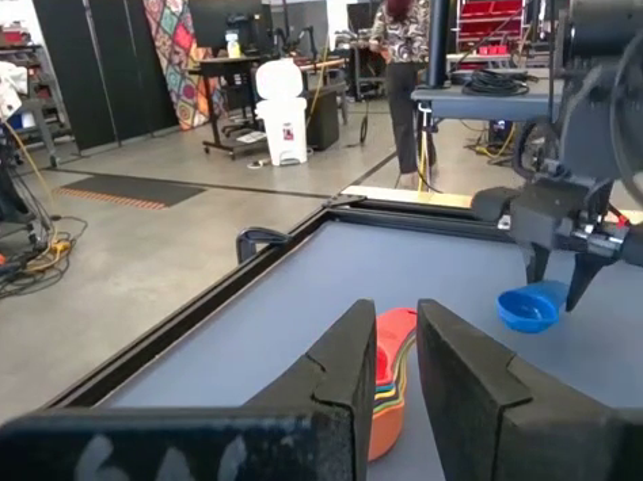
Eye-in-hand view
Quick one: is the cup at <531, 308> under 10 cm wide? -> Yes.
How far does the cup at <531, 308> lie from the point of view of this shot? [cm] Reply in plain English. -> Somewhere near 44.5 cm.
